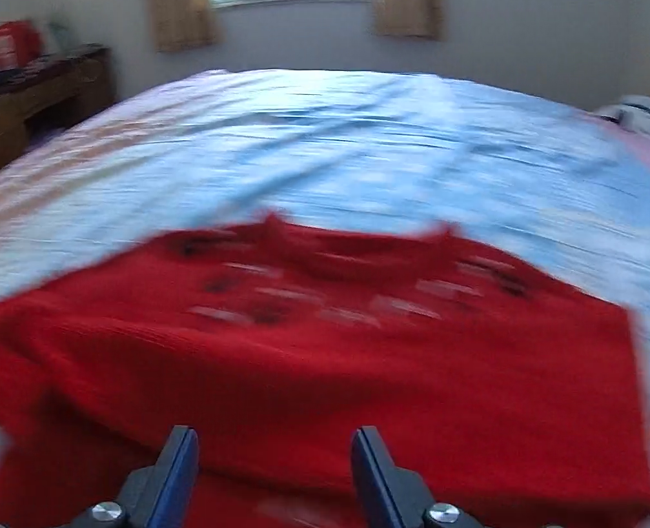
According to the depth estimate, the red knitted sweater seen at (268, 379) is 18.1 centimetres from the camera.
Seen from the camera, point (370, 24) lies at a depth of 166.0 centimetres.
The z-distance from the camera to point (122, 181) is 44.1 centimetres.
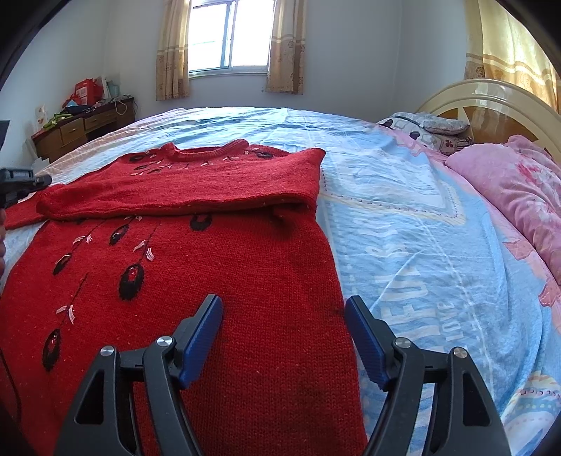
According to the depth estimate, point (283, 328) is 10.6 centimetres from the camera.
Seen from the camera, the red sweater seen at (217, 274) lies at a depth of 13.0 centimetres.
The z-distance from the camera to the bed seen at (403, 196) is 26.6 centimetres.
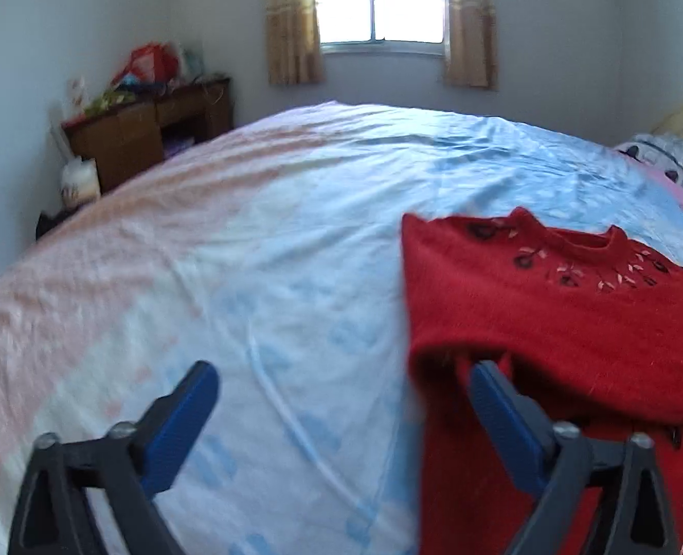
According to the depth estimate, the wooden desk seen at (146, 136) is 129.1 centimetres from the camera.
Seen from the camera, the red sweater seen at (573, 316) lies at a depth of 16.9 centimetres.
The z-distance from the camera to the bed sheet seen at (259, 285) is 23.3 centimetres.
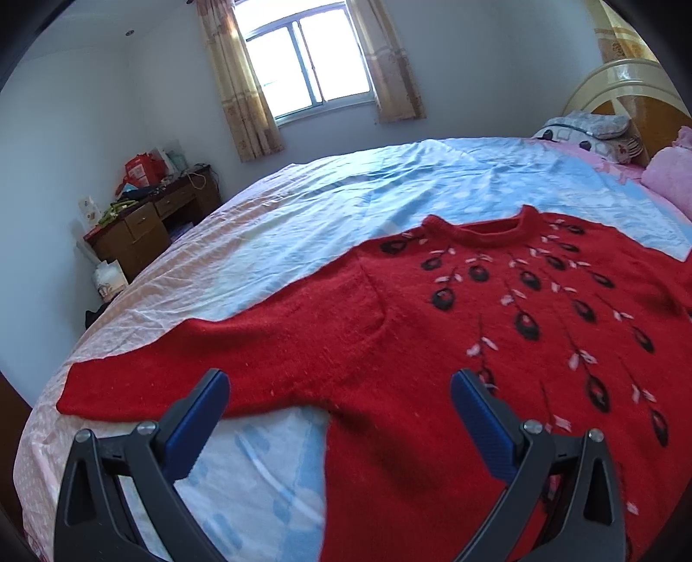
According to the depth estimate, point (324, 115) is 166.9 centimetres from the camera.
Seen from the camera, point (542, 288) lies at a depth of 17.5 centimetres.
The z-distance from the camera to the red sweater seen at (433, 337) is 17.3 centimetres.
